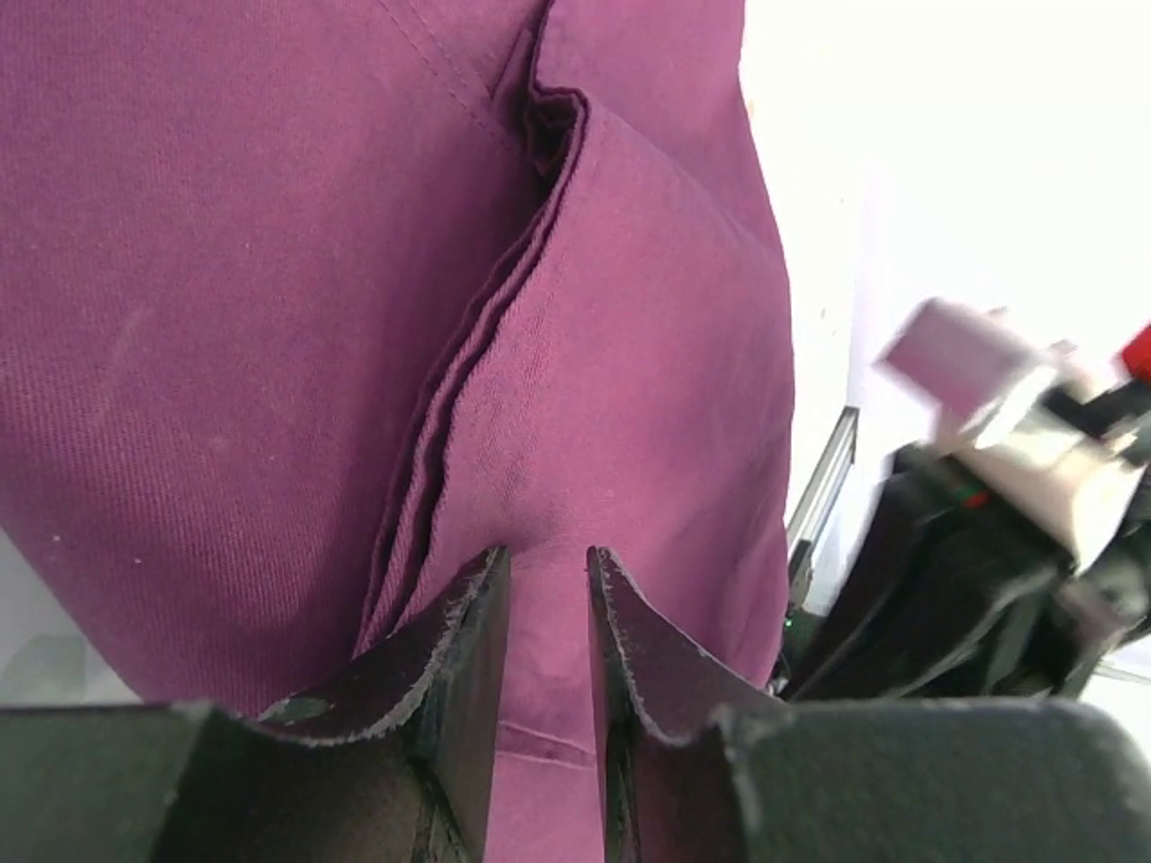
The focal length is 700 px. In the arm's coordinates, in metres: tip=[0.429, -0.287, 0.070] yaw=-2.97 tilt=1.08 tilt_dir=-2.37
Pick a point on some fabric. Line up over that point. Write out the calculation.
Fabric: at (389, 288)
Spot straight below the gripper: (512, 541)
Offset right in the picture ~ -0.003 m
Offset up in the picture ~ 0.052 m
Picture right, in the arm's axes = (cos(yaw), sin(yaw)) = (cos(-2.97), sin(-2.97)) = (-0.985, -0.171)
Picture up, in the arm's axes = (-sin(yaw), cos(yaw)) = (0.171, -0.985)
Move = offset right * picture right + offset up * picture up = -0.003 * (-0.985, -0.171) + 0.052 * (0.171, -0.985) = (0.012, -0.051) m
New position = tip + move = (0.429, -0.287) + (0.012, -0.051) = (0.441, -0.338) m
Length of the move = sqrt(0.012**2 + (-0.051)**2) = 0.052 m
Lined up before moving (within 0.02 m)? 0.052 >= 0.02, so no
